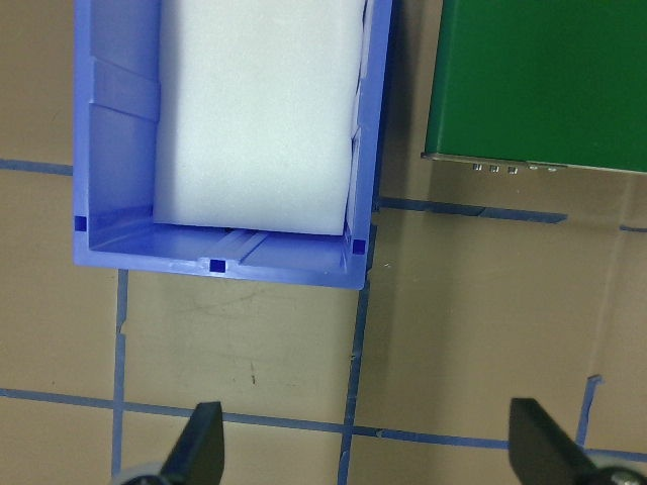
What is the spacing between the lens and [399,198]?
44.8 cm

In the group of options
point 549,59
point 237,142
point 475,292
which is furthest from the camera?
point 475,292

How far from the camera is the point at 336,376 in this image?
0.48m

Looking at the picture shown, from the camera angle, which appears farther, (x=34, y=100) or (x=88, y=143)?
(x=34, y=100)

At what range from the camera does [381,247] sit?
0.46 metres

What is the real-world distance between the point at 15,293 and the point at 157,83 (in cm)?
26.5

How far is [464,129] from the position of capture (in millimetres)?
367

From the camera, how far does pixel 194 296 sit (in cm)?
47.1

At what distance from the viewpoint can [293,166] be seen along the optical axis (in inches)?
16.35

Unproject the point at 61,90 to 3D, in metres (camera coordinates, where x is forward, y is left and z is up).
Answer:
(0.441, 0.252, 0.144)

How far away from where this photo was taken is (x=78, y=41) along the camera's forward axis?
0.32m

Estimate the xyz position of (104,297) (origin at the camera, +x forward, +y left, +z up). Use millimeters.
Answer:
(474, 226, -55)

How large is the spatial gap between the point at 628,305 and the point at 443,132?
0.27 meters

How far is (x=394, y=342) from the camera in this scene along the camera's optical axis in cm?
47.2

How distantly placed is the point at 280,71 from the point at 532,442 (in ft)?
1.17

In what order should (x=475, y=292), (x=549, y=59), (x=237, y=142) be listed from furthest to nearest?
(x=475, y=292) > (x=237, y=142) > (x=549, y=59)

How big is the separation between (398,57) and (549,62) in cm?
13.0

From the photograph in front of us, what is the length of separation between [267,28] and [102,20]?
0.433 feet

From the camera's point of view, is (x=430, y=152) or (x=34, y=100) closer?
(x=430, y=152)

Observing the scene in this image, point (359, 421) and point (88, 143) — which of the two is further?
point (359, 421)

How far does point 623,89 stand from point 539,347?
24.9 centimetres

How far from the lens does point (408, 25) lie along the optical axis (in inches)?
16.63

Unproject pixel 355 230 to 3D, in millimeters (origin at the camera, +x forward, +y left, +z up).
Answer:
(320, -19, 8)
